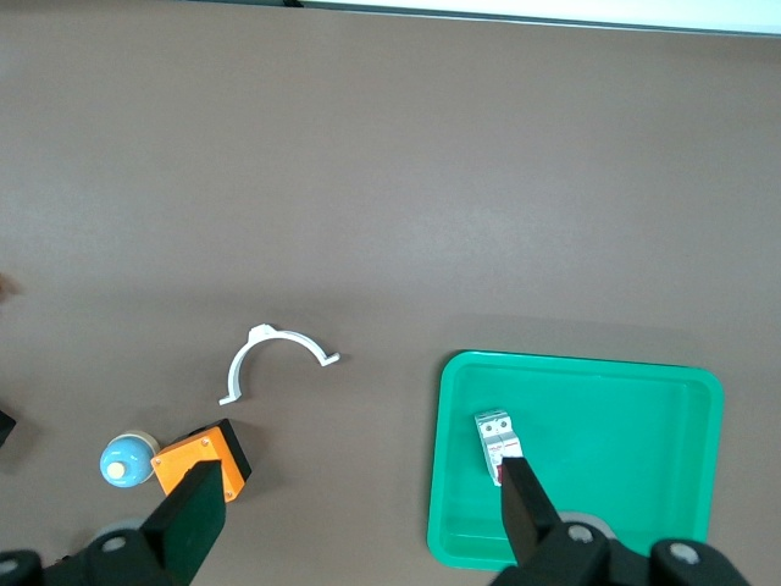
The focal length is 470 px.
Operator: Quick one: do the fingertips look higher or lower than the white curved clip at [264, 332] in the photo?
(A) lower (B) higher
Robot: (A) lower
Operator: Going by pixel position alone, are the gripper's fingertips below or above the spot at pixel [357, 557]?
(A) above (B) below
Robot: (A) above
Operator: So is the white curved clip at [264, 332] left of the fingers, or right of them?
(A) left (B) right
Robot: (A) left
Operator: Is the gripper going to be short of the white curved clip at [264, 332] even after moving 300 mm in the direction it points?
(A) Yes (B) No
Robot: (A) Yes
